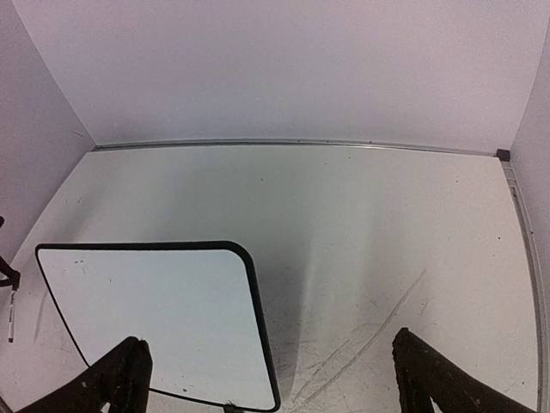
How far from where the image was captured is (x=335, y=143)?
587 mm

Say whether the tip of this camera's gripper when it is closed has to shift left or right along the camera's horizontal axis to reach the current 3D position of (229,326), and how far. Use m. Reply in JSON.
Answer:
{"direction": "left", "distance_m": 0.036}

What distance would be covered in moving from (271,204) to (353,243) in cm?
15.7

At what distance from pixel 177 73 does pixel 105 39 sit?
205 mm

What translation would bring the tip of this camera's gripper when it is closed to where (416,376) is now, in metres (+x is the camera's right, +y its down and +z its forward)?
(0.045, 0.003, -0.018)

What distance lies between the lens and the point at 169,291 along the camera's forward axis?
25.1 centimetres

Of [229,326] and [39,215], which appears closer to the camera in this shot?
[229,326]

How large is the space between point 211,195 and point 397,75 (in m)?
0.40

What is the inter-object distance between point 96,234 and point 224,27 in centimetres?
49.0

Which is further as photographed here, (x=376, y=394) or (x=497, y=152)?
(x=497, y=152)

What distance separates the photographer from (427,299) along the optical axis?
0.34 meters

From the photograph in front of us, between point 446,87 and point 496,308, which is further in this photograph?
point 446,87

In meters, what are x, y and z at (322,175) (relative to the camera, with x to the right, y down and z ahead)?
(0.098, -0.057, 0.526)

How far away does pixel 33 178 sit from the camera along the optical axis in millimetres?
655

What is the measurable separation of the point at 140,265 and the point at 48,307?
41.8 cm

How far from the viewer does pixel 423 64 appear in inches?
16.09

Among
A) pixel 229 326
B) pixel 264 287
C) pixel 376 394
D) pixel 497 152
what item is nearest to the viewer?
pixel 229 326

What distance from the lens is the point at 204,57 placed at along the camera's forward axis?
0.52m

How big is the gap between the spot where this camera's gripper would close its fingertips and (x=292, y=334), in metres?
0.29

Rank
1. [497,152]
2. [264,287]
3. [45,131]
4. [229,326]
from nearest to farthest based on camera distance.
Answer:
[229,326], [264,287], [497,152], [45,131]

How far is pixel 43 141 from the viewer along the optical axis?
0.67 m

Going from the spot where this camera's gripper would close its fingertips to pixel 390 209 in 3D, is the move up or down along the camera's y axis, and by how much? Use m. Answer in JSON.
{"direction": "up", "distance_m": 0.047}

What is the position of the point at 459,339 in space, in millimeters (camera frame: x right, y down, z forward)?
(242, 168, 295)

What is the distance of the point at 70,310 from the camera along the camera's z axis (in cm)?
30.8

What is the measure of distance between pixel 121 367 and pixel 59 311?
0.36 metres

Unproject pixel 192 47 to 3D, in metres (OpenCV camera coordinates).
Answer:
(-0.148, -0.310, 0.510)

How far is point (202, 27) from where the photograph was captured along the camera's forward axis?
1.537ft
